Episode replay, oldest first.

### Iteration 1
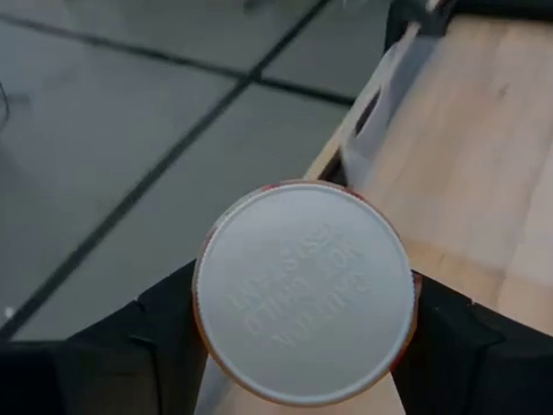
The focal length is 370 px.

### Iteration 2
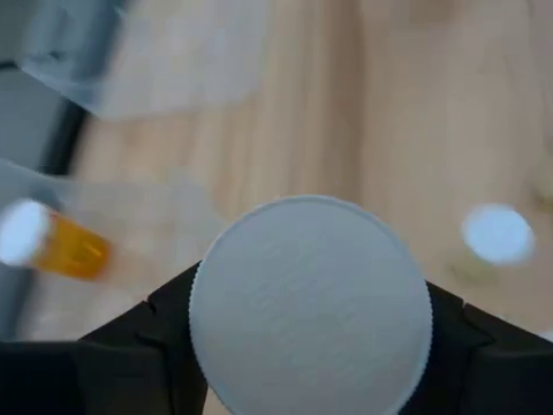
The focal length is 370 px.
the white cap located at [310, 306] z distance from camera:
72 millimeters
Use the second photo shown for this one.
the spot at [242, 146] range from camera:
309 millimeters
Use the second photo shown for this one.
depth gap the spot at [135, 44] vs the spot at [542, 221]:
175 millimeters
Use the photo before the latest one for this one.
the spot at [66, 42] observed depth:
2535 millimeters
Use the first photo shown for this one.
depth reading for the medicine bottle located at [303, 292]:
80 millimeters
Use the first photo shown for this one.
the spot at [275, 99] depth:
1764 millimeters
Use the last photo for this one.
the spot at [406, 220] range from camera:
253 millimeters
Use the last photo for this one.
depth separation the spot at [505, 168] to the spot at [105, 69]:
143 millimeters
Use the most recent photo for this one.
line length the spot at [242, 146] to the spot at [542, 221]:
213 millimeters
